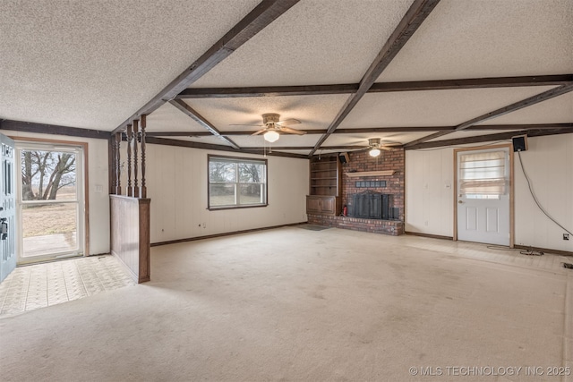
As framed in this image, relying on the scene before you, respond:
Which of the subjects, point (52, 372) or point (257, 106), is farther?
point (257, 106)

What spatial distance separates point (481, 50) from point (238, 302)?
3.14m

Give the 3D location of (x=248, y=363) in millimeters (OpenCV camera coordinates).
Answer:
(-269, 1221, 1891)

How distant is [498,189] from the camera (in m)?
5.39

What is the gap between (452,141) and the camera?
5.96 meters

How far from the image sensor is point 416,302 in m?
2.82

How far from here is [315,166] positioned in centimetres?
888

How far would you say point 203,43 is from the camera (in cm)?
190

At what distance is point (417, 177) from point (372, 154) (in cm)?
148

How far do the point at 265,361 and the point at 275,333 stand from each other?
369 millimetres

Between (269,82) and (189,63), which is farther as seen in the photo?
(269,82)

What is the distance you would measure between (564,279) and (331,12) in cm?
445

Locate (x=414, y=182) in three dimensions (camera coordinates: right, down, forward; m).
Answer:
(3.19, -0.20, 6.69)

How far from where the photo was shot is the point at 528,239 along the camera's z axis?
16.7 feet

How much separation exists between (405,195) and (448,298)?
4.24 metres

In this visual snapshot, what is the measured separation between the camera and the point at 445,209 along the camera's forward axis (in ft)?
20.1

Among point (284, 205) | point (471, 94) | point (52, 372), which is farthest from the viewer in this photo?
point (284, 205)

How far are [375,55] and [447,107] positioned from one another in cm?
203

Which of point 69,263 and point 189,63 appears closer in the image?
point 189,63

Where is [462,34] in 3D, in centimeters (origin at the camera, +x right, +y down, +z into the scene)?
(121, -108, 184)

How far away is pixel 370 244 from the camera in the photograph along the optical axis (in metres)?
5.59

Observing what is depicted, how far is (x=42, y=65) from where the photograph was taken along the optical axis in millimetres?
2217

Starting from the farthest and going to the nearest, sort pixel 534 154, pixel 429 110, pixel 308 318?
pixel 534 154 → pixel 429 110 → pixel 308 318
